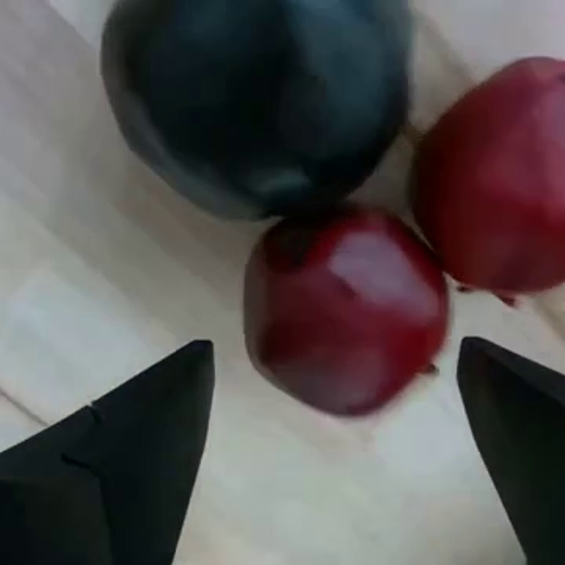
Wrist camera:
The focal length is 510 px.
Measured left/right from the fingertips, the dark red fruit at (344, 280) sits 2 mm left.
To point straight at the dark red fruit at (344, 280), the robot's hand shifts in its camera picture up.
